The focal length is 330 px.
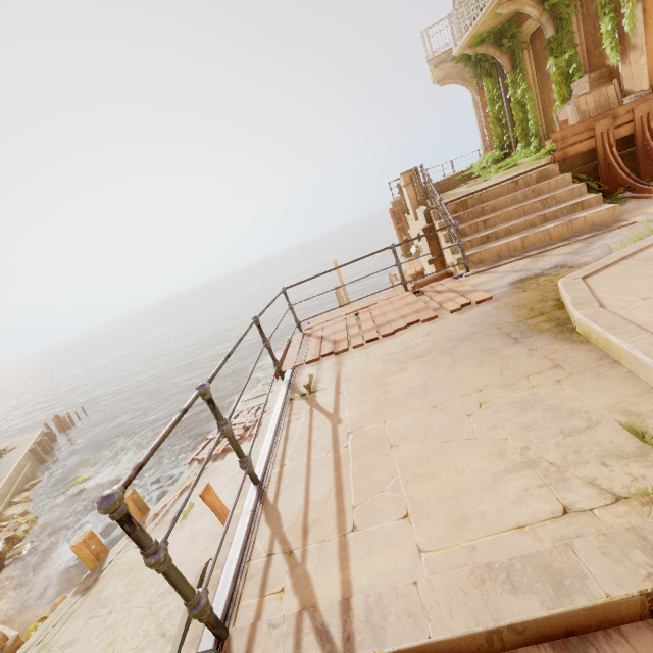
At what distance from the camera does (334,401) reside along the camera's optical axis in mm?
3549

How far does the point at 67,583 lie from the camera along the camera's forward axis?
11.8 metres

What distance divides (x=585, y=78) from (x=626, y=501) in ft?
38.7

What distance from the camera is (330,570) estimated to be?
5.96ft

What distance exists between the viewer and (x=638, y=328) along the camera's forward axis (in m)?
2.42

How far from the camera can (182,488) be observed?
11.8 meters

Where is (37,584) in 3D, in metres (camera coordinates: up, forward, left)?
(-9.65, 12.23, 10.83)

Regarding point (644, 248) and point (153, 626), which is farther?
point (153, 626)

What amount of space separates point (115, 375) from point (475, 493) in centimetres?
6226

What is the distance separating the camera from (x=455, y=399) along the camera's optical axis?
2.79 metres

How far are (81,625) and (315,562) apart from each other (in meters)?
8.73

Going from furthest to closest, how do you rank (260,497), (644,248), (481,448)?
1. (644,248)
2. (260,497)
3. (481,448)

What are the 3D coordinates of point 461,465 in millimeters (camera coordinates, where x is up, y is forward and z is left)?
(-911, 2135, -884)

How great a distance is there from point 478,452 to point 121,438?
98.9 feet

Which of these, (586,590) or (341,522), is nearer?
(586,590)

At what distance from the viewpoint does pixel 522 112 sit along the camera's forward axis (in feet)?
39.1

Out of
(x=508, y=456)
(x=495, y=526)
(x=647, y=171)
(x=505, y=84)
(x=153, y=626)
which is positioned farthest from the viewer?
(x=505, y=84)

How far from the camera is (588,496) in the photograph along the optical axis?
1.67 meters

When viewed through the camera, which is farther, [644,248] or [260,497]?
[644,248]

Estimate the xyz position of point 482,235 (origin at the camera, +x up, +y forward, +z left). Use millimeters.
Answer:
(1815, 6488, -3092)

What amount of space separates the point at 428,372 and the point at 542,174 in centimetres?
650

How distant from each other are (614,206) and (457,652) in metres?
6.91

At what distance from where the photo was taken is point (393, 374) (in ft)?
11.8
